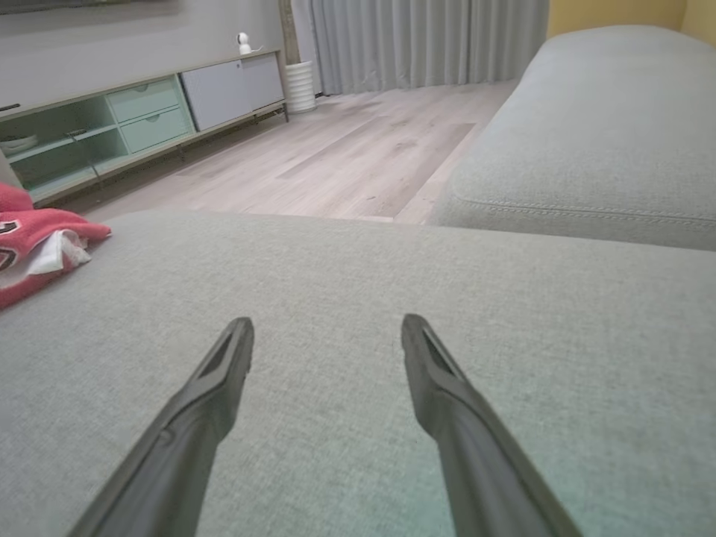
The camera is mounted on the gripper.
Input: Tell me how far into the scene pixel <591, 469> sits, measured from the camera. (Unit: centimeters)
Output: around 12.5cm
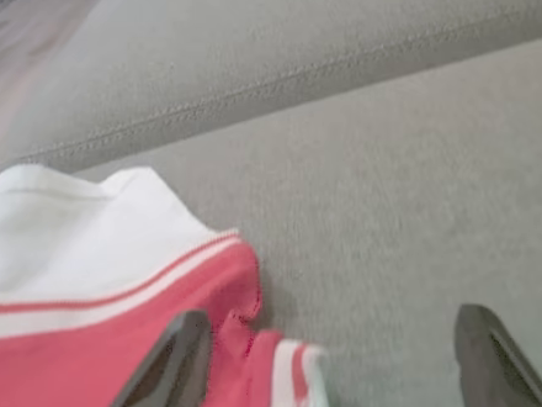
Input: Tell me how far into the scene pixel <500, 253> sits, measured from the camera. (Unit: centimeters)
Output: around 16.9cm
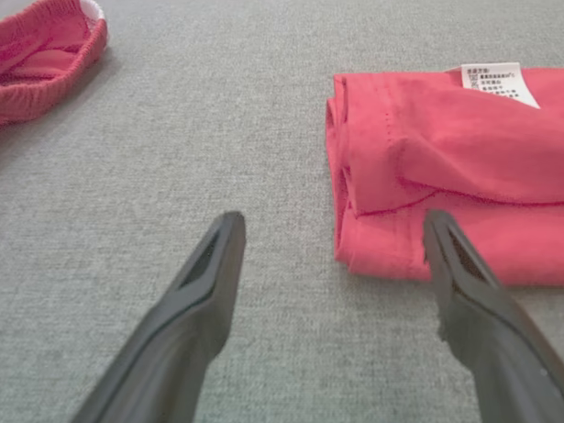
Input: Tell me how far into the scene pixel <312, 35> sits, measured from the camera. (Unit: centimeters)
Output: around 26.8cm
